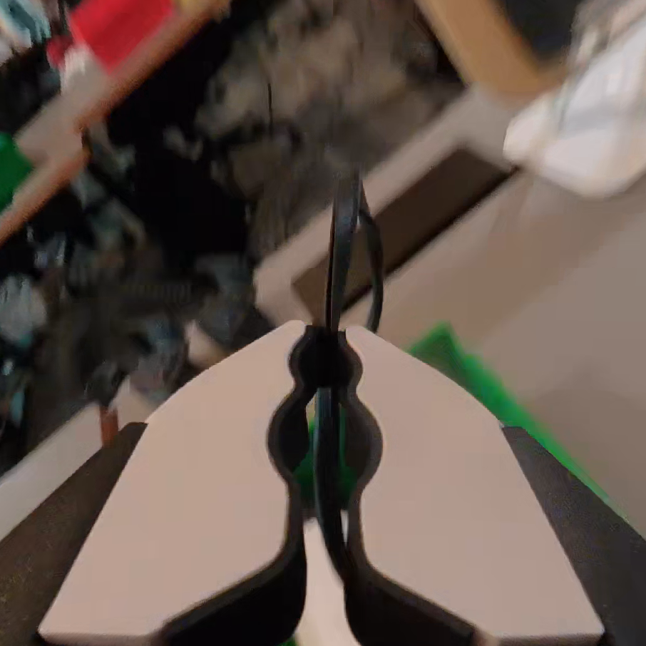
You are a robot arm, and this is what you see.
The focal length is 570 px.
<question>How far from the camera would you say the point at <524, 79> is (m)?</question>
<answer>0.414 metres</answer>
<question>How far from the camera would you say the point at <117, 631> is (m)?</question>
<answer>0.062 metres</answer>
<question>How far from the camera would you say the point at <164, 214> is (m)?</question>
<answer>2.187 metres</answer>
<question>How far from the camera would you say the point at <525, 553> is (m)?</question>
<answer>0.070 metres</answer>
